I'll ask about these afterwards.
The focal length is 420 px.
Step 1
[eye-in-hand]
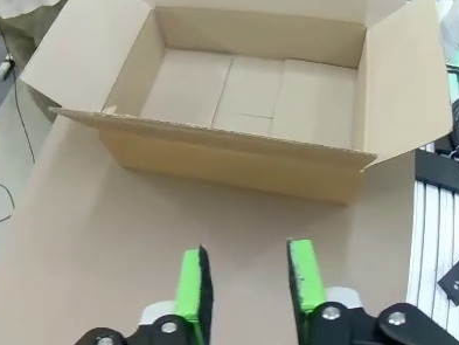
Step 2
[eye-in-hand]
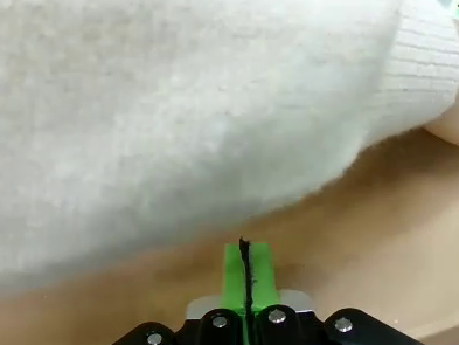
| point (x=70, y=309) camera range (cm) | 16.3 |
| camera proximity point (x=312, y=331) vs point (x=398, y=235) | point (x=312, y=331) |
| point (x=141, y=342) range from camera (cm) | 9.4 |
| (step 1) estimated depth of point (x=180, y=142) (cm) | 51.1 |
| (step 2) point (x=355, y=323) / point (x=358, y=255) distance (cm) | 8.0 |
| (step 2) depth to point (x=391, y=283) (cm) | 16.5 |
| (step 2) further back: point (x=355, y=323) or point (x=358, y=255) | point (x=358, y=255) |
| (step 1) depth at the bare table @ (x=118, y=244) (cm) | 58.6 |
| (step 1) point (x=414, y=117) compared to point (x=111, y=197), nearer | point (x=414, y=117) |
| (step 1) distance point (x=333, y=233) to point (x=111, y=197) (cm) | 32.9 |
